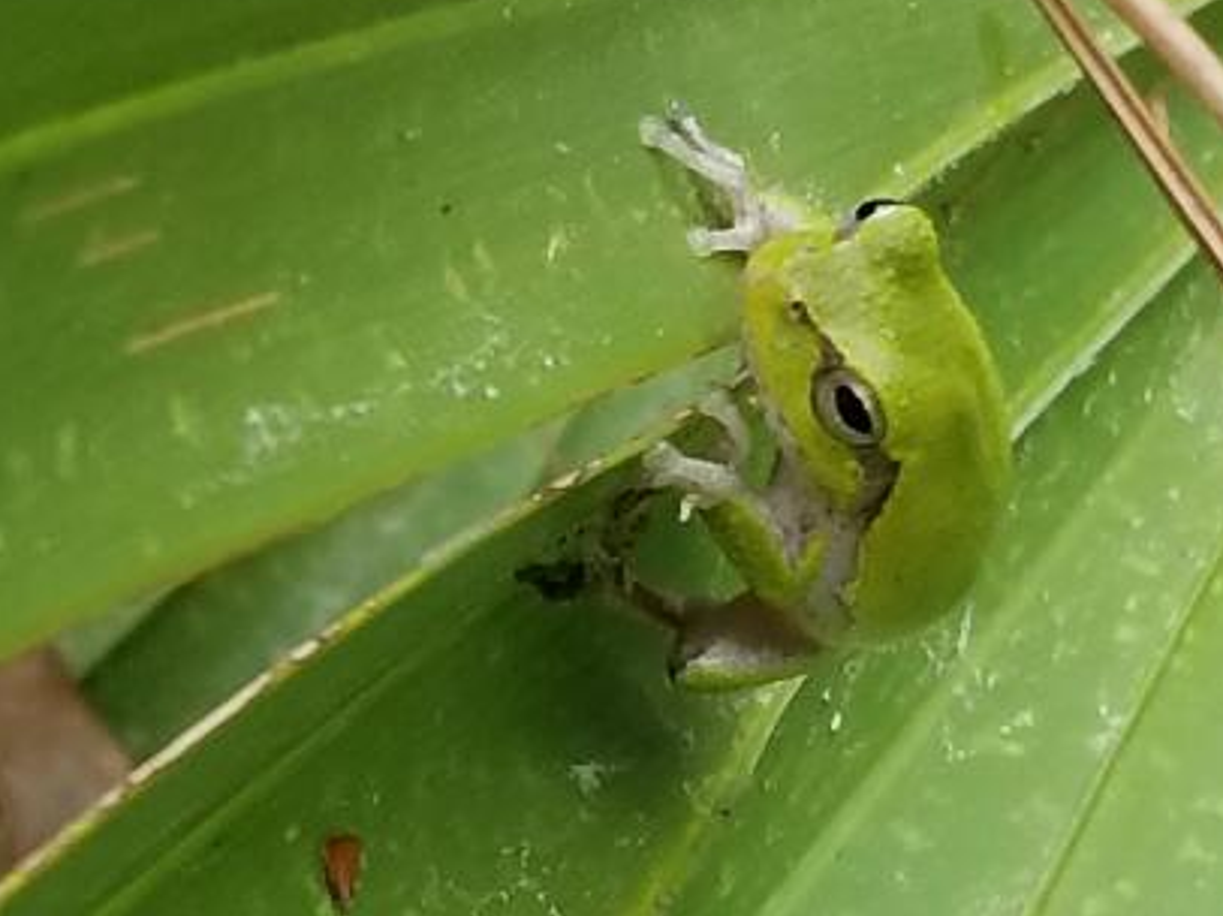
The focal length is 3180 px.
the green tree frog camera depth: 167 mm
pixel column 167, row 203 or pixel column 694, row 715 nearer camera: pixel column 167, row 203
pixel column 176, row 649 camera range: 212 mm
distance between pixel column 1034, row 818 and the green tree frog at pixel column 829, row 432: 25 mm
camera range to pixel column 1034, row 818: 176 mm
